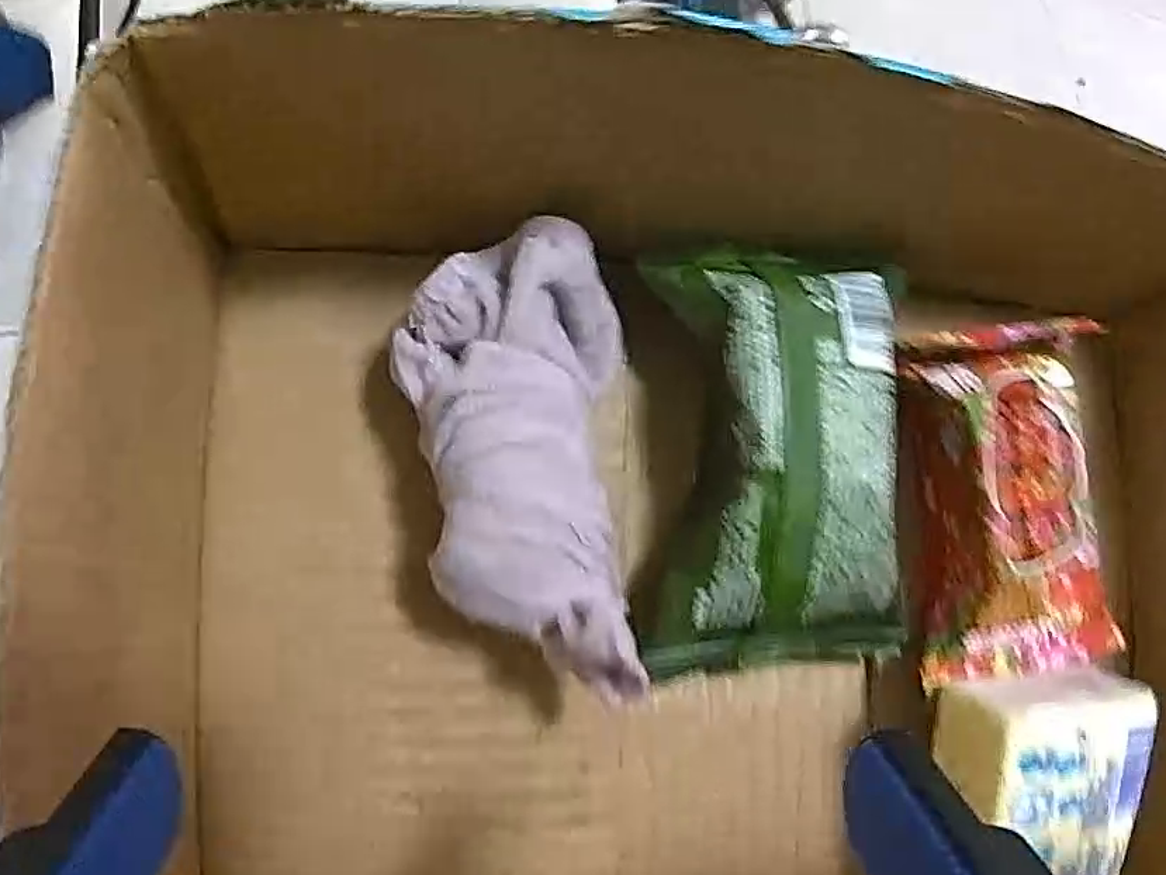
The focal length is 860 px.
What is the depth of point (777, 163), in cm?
18.8
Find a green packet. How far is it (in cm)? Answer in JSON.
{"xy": [774, 459], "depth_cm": 20.2}
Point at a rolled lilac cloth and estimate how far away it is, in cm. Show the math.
Pixel: (523, 448)
Opposite edges: (499, 243), (528, 640)
Size in the image = sqrt((528 - 499)^2 + (640 - 243)^2) = 398 px
True size ≈ 9.5 cm
Distance = focal length * true size / size in the image = 860 * 9.5 / 398 = 20.5 cm
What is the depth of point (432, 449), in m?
0.203
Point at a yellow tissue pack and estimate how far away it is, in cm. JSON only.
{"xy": [1048, 771], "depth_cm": 18.3}
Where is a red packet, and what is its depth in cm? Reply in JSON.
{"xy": [1007, 490], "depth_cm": 21.7}
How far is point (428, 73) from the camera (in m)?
0.159
